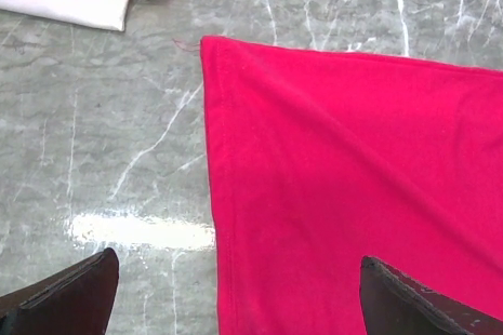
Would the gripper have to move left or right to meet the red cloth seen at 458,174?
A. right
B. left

A

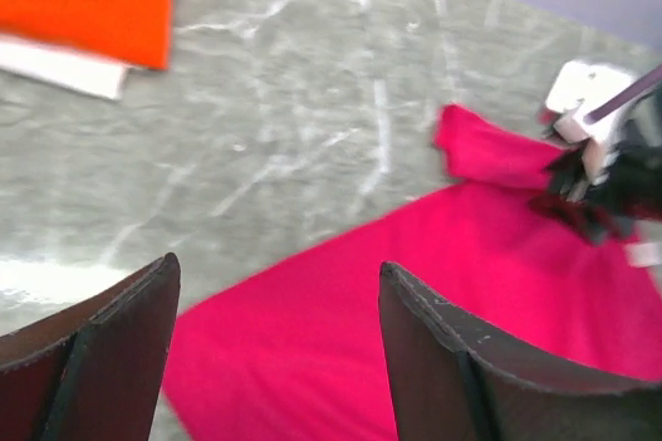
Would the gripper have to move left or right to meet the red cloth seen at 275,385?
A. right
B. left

B

